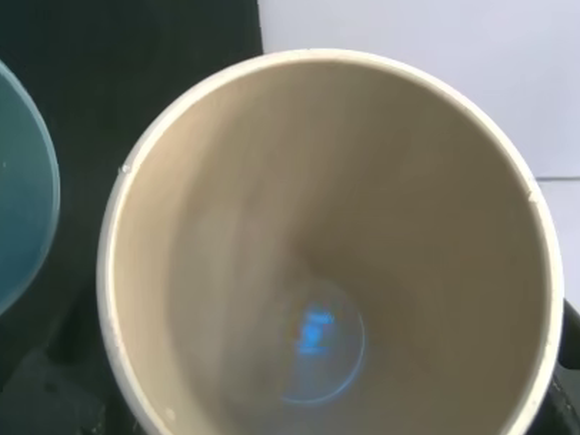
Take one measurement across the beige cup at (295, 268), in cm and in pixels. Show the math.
Physical size ~ 7.2 cm
Edges: (99, 268), (560, 268)
Size in pixels = 560 - 99 = 461 px
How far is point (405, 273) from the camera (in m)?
0.117
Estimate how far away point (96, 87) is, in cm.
25.5
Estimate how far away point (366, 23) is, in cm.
38.8
